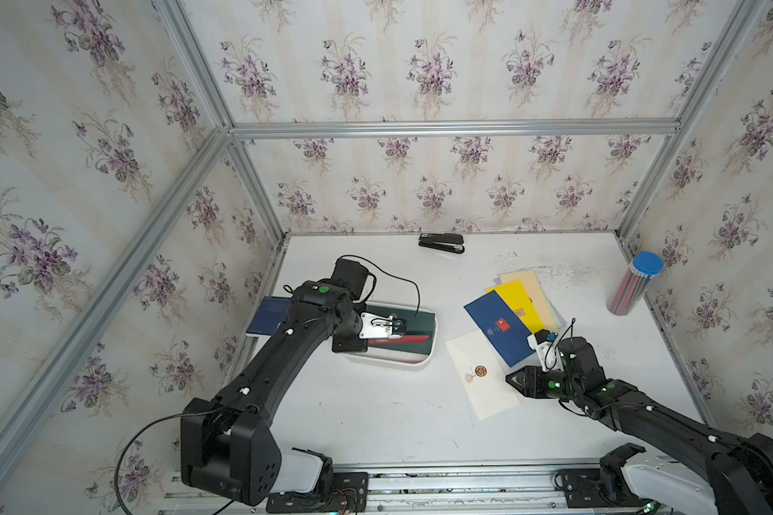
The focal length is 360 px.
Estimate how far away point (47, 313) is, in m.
0.540
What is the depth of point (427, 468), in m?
0.789
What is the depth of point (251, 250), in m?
1.121
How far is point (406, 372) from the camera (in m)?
0.913
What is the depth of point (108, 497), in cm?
62.8
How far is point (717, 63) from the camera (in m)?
0.837
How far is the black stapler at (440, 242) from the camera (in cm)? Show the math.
Edge pixels: (417, 238), (464, 245)
Actual size ≈ 15.7 cm
Size in pixels = sqrt((464 - 417)^2 + (245 - 238)^2) = 48 px
Distance from the camera = focal length * actual size / size in pixels = 360 * 15.7 / 48 = 117.8 cm
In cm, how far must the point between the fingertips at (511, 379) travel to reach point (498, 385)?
5.4
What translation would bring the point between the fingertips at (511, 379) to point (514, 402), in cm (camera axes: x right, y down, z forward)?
1.0, 6.2, 1.5
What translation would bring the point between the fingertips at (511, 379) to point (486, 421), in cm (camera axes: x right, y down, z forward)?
-6.4, 9.2, -1.8
